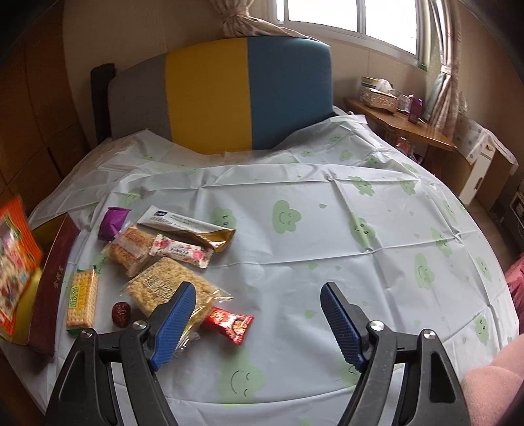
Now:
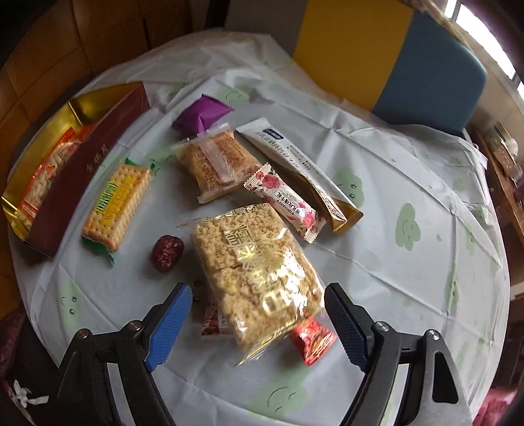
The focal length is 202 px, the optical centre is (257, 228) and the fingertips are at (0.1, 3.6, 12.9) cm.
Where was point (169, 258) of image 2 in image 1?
[122, 315]
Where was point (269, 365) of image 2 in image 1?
[215, 358]
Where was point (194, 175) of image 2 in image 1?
[120, 262]
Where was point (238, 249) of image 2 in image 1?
[153, 287]
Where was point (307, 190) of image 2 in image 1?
[190, 237]
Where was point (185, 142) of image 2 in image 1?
[109, 244]
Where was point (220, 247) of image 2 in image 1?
[143, 291]
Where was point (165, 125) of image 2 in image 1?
[93, 239]
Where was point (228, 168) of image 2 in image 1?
[137, 248]
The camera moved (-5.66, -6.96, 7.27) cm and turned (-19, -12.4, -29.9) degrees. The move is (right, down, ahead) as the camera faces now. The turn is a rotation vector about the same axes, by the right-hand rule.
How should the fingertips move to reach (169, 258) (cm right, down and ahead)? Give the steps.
In image 1: (122, 315)
Lens distortion: large, but it mostly cancels out here
Without the rotation = (122, 315) rotated by (19, 12.4, 29.9) degrees = (174, 184)
Shift in y = 184 − 258 = -74 px
Pixels from centre = 184 − 228 = -44 px
Depth = (focal length × move down − pixels from centre × move ahead) / shift = (202 × (-6.96) − (-44) × 7.27) / (-74) = (-1405.92 − (-319.88)) / (-74) = -1086.04 / (-74) = 14.7 cm
Right of the camera ≈ -7.0 cm
Down from the camera ≈ 2.3 cm
Offset = (right, down, depth) − fingertips = (-7.0, 2.3, 14.7) − (0.1, 3.6, 12.9) = (-7.1, -1.3, 1.8) cm
Would the fingertips close on that exact spot? no
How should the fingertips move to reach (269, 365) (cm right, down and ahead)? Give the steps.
In image 1: (215, 358)
Lens distortion: large, but it mostly cancels out here
Without the rotation = (215, 358) rotated by (19, 12.4, 29.9) degrees = (226, 256)
Shift in y = 256 − 365 = -109 px
Pixels from centre = 256 − 228 = 28 px
Depth = (focal length × move down − pixels from centre × move ahead) / shift = (202 × (-6.96) − 28 × 7.27) / (-109) = (-1405.92 − 203.56) / (-109) = -1609.48 / (-109) = 14.8 cm
Right of the camera ≈ 1.1 cm
Down from the camera ≈ 12.0 cm
Offset = (right, down, depth) − fingertips = (1.1, 12.0, 14.8) − (0.1, 3.6, 12.9) = (1.0, 8.4, 1.9) cm
Would the fingertips close on that exact spot? no
